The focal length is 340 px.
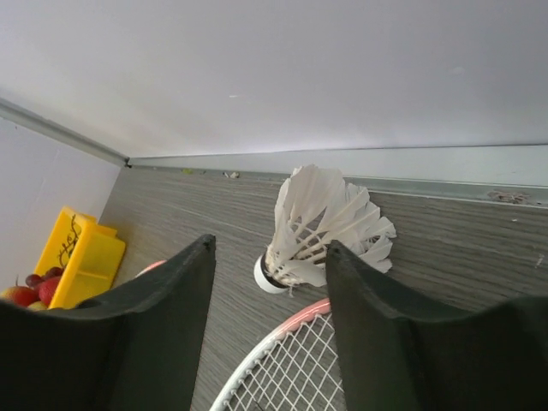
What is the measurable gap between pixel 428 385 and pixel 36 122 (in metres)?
0.73

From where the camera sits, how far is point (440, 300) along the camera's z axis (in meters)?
0.14

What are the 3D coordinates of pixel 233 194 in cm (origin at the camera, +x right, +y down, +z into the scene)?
(-3.8, -0.9, 30.4)

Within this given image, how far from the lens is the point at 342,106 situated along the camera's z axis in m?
0.18

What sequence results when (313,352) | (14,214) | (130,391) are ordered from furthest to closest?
(14,214) → (313,352) → (130,391)

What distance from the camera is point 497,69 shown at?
11.6 cm

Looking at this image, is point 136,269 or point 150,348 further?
point 136,269

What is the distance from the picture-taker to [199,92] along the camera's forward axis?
230 mm

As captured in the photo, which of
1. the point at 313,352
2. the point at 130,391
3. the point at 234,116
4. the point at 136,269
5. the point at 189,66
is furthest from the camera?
the point at 136,269

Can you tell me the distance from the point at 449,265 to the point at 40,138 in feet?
2.34

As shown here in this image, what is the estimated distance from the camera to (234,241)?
0.905ft

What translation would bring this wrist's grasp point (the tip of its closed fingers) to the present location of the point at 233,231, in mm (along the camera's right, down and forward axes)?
(-32, 4, 133)

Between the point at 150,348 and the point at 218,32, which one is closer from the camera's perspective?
the point at 150,348

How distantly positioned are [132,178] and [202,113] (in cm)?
34.8

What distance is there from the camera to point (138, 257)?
0.42 meters

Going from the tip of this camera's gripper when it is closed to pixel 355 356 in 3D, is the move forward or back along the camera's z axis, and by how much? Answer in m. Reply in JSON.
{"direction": "back", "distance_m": 0.054}

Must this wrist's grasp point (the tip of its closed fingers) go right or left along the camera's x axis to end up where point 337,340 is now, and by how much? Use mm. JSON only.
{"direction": "right", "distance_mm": 25}

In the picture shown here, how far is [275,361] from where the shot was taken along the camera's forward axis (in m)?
0.20

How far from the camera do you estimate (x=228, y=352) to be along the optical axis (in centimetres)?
23.2

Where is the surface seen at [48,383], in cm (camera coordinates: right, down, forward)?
(-3.2, 2.5, 4.6)

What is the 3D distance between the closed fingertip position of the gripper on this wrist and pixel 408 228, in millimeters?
72

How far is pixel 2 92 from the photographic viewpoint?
51.3 centimetres

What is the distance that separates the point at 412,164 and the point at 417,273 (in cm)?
5.9

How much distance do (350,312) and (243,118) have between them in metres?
0.18

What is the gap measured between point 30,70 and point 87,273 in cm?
23.9

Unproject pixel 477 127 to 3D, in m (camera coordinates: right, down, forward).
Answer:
(0.092, -0.035, 0.151)

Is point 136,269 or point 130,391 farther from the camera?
point 136,269
